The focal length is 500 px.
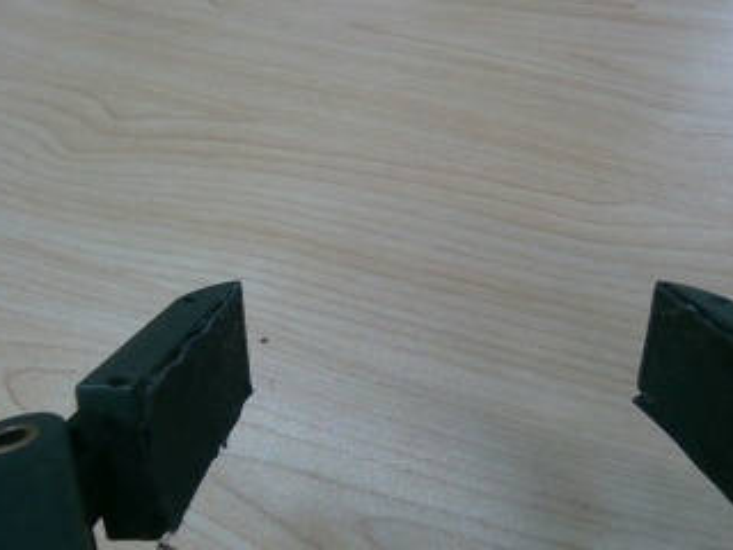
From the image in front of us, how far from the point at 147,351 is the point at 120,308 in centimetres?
10.6

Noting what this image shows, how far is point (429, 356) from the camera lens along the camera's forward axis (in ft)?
0.48

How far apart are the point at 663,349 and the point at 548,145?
128 millimetres

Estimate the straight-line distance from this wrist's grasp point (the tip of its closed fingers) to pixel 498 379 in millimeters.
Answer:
42

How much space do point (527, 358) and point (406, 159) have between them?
9.5cm

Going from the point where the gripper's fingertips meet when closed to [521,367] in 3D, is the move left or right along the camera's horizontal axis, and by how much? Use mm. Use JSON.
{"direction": "right", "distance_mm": 28}

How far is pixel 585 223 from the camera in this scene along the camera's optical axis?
0.558ft

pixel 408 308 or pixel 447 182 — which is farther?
pixel 447 182

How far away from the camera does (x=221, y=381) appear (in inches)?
3.50

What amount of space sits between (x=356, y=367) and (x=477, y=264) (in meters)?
0.05

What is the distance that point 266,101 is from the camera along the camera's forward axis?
229 millimetres

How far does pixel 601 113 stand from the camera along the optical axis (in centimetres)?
20.4

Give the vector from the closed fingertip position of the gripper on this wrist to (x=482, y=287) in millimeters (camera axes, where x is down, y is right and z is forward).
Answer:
(-2, 21, 47)

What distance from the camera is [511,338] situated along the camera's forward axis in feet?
0.48

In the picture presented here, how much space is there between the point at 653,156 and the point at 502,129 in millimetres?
60

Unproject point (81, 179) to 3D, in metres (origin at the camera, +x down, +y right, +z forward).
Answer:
(-0.038, -0.114, 0.207)

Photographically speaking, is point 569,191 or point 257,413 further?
point 569,191

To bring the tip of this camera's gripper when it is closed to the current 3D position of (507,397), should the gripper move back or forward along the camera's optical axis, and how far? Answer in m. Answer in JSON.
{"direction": "forward", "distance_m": 0.024}

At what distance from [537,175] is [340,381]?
10.8 cm

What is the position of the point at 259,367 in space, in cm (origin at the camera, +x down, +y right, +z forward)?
(2.7, -3.1, 14.9)

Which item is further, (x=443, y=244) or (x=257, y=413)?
(x=443, y=244)

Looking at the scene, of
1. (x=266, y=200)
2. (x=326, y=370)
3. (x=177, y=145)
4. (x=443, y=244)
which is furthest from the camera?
(x=177, y=145)

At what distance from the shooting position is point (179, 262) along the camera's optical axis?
0.579 ft

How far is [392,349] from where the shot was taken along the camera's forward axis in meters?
0.15

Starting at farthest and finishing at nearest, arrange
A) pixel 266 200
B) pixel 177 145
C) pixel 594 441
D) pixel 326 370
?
pixel 177 145, pixel 266 200, pixel 326 370, pixel 594 441

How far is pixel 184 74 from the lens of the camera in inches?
9.77

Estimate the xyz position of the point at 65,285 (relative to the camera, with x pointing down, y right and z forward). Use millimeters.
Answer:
(4, -102, 175)
